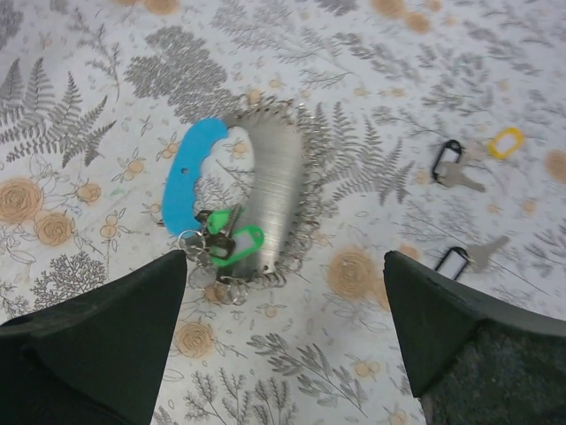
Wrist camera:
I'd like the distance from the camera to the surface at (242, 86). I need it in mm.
338 mm or so.

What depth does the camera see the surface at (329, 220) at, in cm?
It's 31.3 cm away.

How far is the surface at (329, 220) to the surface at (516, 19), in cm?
35.3 cm or so.

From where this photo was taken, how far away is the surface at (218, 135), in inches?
That's 12.5 in.

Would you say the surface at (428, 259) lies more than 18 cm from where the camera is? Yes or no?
yes

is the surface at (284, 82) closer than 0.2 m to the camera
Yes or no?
no

